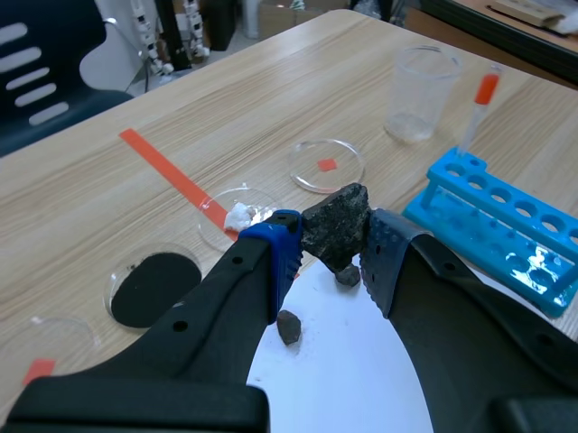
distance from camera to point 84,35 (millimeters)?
912 mm.
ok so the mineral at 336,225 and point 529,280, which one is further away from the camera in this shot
Point 529,280.
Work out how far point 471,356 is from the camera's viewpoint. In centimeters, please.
8.1 cm.
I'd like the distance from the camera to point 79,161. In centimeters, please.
43.8 cm.
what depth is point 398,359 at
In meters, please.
0.289 m.
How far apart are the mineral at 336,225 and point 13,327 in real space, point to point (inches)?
12.8 in.
